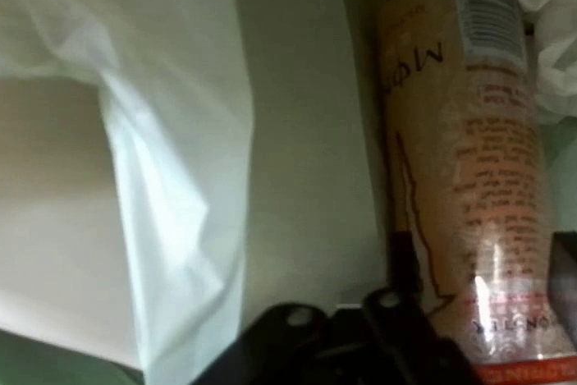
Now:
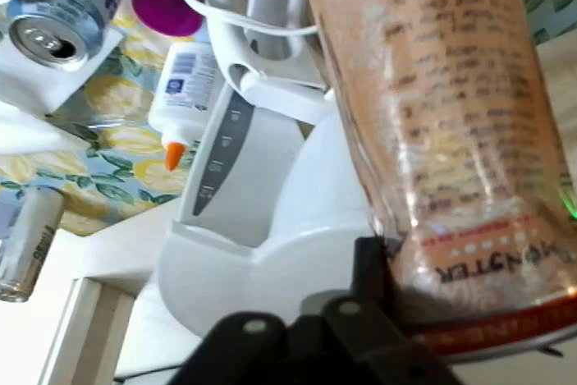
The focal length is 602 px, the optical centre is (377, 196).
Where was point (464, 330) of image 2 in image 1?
moved
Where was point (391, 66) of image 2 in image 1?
moved
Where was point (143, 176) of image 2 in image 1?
out of view
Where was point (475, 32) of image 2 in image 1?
moved
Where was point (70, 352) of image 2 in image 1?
out of view
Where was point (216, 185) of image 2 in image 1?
out of view
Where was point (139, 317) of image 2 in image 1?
out of view
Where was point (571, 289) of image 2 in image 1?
moved
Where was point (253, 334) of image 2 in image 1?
on the gripper
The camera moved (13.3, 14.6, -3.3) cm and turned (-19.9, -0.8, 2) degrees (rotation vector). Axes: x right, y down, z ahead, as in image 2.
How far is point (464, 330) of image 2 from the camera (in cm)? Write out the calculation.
Same point in image 1: it moved, so can't triangulate
Estimated depth: about 13.5 cm
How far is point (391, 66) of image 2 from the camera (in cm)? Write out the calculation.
Same point in image 1: it moved, so can't triangulate
Estimated depth: about 14.4 cm
